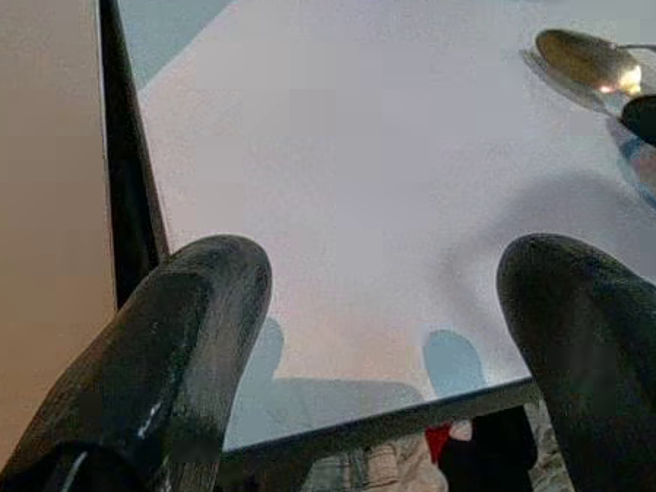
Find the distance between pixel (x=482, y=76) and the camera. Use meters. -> Pixel (x=482, y=76) sits about 0.293m away.
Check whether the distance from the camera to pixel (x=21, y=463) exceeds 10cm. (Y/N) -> N
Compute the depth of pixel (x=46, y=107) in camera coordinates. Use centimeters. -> 19.6cm.
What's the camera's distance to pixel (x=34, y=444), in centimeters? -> Close to 6.2cm.
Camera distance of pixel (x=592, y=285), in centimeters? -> Pixel (x=592, y=285) sits about 7.8cm away.
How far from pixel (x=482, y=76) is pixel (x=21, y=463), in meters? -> They're about 0.277m apart.
